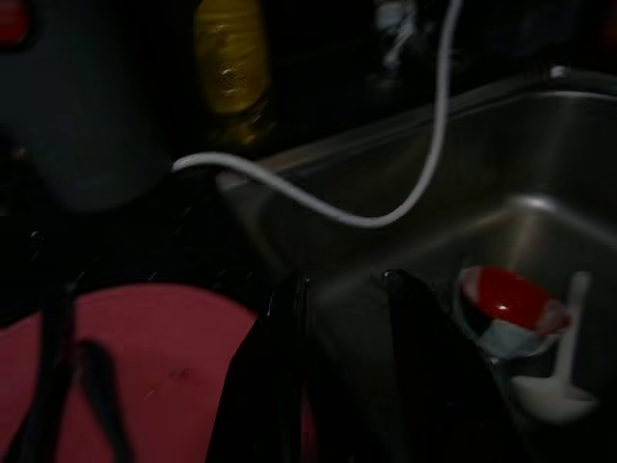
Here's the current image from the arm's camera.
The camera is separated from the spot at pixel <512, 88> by 20.3 inches.
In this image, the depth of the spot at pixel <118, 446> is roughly 6.8 inches.
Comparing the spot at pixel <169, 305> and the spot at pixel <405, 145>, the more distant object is the spot at pixel <405, 145>.
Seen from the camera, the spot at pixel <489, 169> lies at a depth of 21.7 inches.
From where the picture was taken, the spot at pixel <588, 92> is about 19.8 inches away.
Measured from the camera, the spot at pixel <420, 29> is 16.3 inches away.
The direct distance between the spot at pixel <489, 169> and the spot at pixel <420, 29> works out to 9.2 inches.
